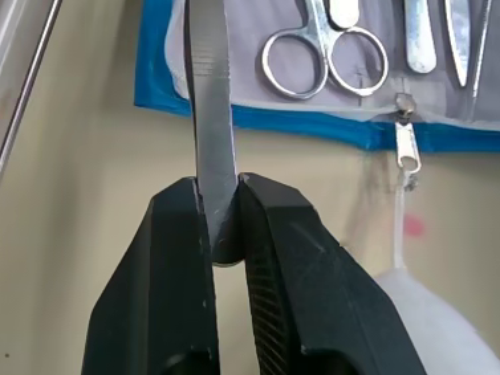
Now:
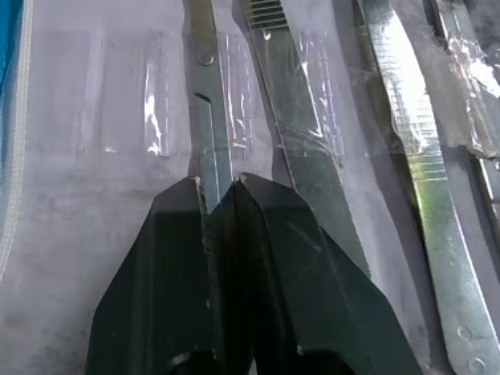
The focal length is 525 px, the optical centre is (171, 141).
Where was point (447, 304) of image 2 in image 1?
[410, 36]
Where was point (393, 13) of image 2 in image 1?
out of view
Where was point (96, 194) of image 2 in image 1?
out of view
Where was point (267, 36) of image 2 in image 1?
out of view
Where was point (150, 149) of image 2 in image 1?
out of view
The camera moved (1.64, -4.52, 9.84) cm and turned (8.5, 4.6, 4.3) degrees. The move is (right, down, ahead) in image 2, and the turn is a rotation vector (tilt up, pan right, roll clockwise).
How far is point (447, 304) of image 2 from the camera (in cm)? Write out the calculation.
In image 1: (410, 36)
Lens distortion: small
Without the rotation = (410, 36) rotated by (-8.5, -4.6, -4.3) degrees = (351, 102)
Disparity in y = 102 - 304 = -202 px
Pixels from centre = 102 - 141 = -39 px
Depth = (focal length · move down - pixels from centre · move ahead) / disparity = (525 · (-4.52) - (-39) · 9.84) / (-202) = (-2373 - (-383.76)) / (-202) = -1989.24 / (-202) = 9.8 cm
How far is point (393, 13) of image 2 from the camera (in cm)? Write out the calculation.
In image 1: out of view, so can't triangulate
Depth by eye ≈ 12.8 cm
